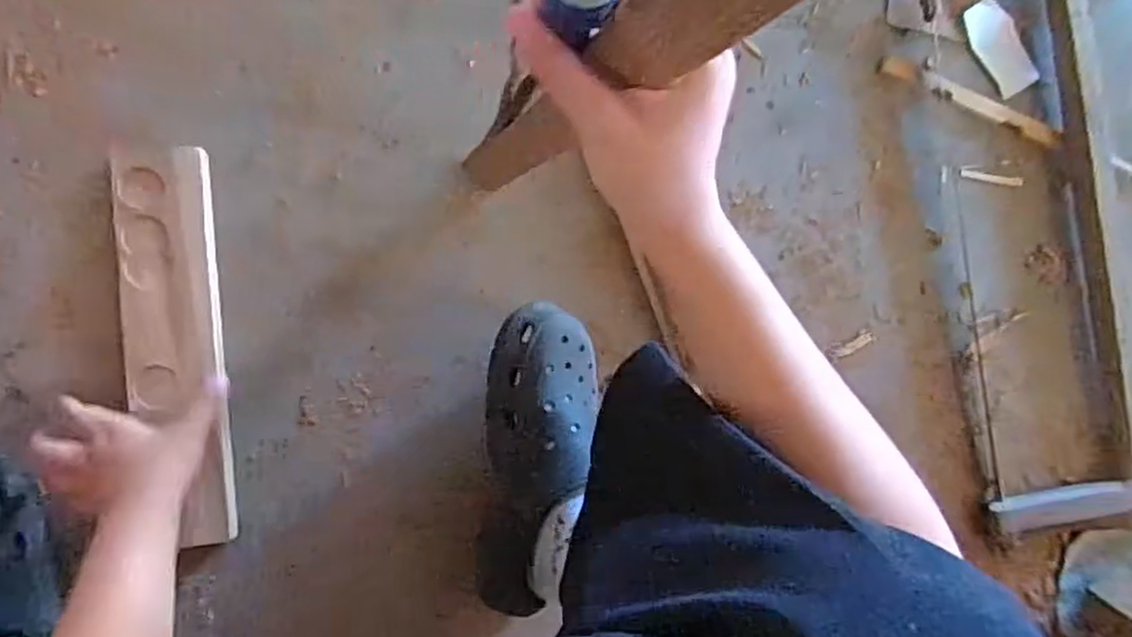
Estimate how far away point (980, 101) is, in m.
0.724
